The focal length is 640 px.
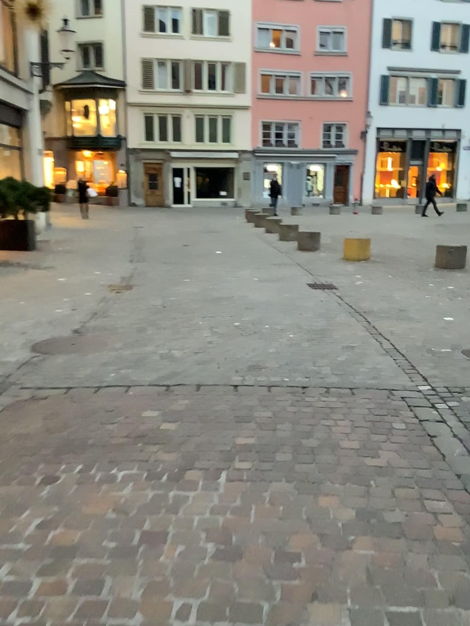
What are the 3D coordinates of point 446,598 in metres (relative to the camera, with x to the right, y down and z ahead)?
(0.70, 0.95, 2.10)

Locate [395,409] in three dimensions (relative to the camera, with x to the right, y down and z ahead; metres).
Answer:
(1.00, 0.60, 3.98)

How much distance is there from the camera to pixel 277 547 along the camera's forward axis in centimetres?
239

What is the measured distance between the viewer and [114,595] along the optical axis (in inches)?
82.4

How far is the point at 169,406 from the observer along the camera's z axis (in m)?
4.02

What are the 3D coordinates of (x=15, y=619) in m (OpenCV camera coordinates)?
(-0.69, 0.96, 1.98)

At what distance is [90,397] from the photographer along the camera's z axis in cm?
423

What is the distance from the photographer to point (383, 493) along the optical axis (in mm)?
2844

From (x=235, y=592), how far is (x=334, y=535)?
21.5 inches

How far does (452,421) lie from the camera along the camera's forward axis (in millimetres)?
3785

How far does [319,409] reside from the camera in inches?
156

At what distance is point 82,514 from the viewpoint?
2662 mm

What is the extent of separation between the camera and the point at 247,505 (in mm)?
2714
